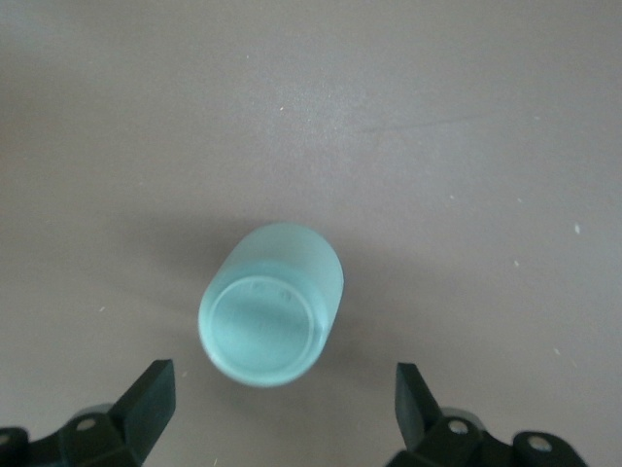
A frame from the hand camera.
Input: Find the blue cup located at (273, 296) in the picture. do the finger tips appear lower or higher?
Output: lower
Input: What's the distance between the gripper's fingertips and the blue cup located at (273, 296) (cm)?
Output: 3.8 centimetres
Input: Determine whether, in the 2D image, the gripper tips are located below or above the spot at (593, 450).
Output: above
